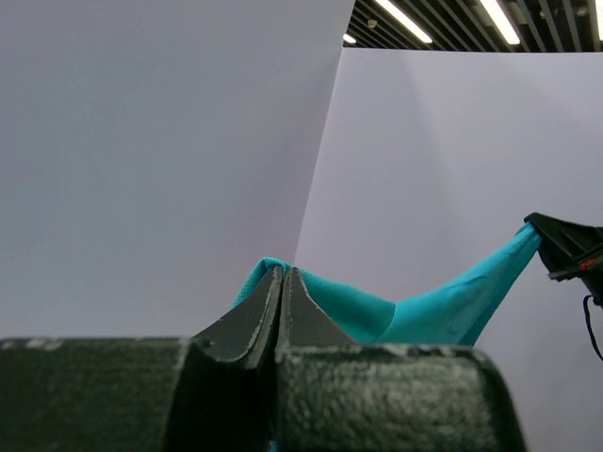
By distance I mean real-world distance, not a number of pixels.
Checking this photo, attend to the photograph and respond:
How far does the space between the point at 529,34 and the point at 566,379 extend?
315.4cm

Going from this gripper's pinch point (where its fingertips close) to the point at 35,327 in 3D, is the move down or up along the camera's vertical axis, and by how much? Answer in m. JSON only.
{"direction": "down", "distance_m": 0.181}

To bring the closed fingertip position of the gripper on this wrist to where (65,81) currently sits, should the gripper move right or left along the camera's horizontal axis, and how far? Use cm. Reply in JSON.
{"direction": "left", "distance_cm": 39.3}

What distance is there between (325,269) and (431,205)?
1.291ft

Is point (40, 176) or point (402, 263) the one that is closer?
point (40, 176)

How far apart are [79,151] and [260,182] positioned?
18.27 inches

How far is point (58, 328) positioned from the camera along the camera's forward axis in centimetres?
78.3

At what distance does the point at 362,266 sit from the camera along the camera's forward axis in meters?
1.107

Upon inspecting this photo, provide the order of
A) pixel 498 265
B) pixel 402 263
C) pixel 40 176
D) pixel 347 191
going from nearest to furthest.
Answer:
1. pixel 498 265
2. pixel 40 176
3. pixel 402 263
4. pixel 347 191

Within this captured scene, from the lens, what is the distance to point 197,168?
873 millimetres

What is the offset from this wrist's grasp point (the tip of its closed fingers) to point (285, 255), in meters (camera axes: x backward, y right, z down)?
(-1.082, -0.043, 0.067)

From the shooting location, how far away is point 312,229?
1219 millimetres

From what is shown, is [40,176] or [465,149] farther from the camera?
[465,149]

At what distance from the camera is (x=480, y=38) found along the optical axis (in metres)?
3.095

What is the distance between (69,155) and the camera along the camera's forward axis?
0.674m

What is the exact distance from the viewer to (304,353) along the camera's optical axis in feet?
0.107

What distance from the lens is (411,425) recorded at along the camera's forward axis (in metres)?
0.029

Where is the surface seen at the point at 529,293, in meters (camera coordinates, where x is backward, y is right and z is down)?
(-0.828, 0.518, 0.142)

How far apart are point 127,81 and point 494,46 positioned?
3.331m

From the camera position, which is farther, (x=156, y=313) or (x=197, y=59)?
(x=156, y=313)

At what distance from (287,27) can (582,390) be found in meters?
1.050

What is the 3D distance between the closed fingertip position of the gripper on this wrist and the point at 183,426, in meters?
0.115

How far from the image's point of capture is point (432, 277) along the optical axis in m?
0.973

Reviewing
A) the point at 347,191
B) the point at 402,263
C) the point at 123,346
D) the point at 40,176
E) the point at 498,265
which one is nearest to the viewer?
the point at 123,346

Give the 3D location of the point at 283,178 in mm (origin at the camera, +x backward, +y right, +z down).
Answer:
(-1097, -48, -153)

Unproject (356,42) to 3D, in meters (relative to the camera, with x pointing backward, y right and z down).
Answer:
(-3.549, 0.550, -1.807)

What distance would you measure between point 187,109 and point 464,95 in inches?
26.43
